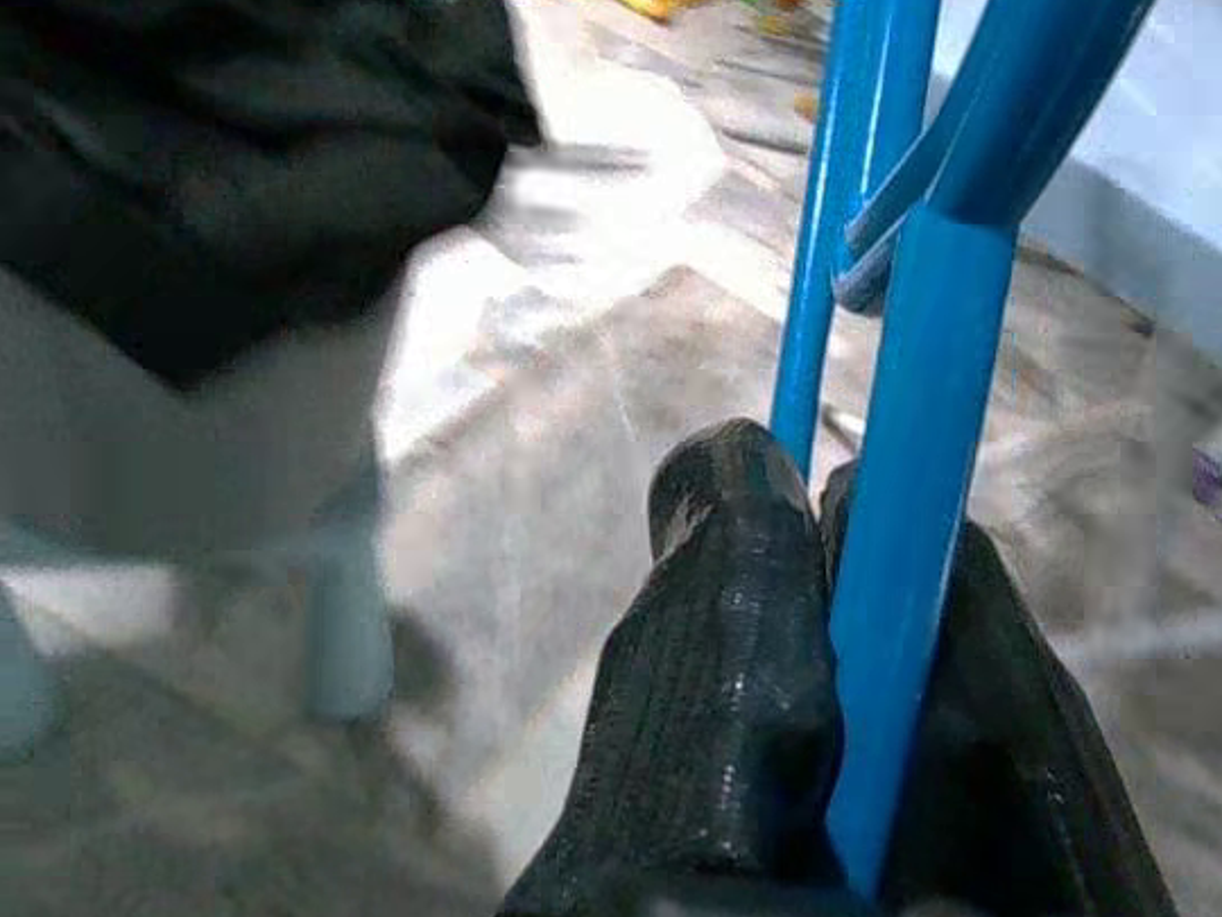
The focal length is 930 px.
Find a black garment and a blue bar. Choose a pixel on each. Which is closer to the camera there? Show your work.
Black garment: at (241, 121), depth ≈ 36.3 cm
Blue bar: at (951, 275), depth ≈ 6.2 cm
Depths: 6.2 < 36.3
Closer: blue bar
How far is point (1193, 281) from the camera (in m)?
0.351
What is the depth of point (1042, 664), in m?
0.069
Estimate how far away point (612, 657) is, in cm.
6.7
